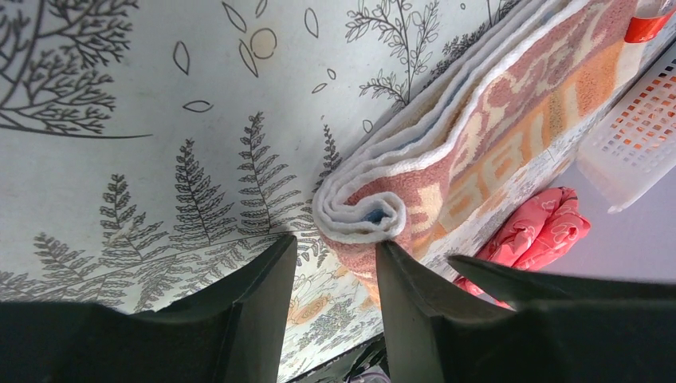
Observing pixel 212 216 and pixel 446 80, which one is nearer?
pixel 212 216

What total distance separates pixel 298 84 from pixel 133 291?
83 millimetres

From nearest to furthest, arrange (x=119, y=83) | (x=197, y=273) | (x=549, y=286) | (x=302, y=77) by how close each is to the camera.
1. (x=119, y=83)
2. (x=302, y=77)
3. (x=197, y=273)
4. (x=549, y=286)

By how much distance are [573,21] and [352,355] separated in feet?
1.372

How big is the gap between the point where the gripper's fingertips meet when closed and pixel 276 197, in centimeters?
3.7

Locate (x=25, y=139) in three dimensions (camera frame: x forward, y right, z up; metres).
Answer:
(0.063, -0.058, 0.010)

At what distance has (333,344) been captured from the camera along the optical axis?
33.9 cm

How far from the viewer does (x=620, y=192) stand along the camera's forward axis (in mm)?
524

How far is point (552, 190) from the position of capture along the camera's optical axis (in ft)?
2.031

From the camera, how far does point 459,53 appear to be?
139 millimetres

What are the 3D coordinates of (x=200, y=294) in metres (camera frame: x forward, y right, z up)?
(0.082, -0.033, -0.024)

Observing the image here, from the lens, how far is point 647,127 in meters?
0.500

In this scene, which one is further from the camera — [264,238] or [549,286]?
[549,286]

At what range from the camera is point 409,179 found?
138 millimetres

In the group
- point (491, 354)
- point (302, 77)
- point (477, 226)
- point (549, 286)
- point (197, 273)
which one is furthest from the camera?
point (477, 226)

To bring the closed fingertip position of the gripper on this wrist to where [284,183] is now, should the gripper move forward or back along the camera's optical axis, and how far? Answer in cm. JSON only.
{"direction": "back", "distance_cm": 2.7}

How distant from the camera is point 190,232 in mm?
107

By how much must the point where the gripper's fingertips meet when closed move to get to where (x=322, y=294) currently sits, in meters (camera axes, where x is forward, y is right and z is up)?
(0.074, -0.008, -0.045)

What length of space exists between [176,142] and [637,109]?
0.658 metres

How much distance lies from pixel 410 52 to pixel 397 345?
9.5 centimetres

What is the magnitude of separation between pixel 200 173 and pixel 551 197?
25.78 inches

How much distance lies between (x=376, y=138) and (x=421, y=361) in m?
0.089

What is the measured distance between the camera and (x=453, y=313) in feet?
0.216

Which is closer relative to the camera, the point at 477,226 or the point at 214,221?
the point at 214,221

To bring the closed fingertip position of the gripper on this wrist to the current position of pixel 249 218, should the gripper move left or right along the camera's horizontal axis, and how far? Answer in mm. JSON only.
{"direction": "left", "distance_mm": 29}

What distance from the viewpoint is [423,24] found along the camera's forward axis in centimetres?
11.4

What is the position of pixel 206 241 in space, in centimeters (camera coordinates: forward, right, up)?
(11.5, -4.5, -1.6)
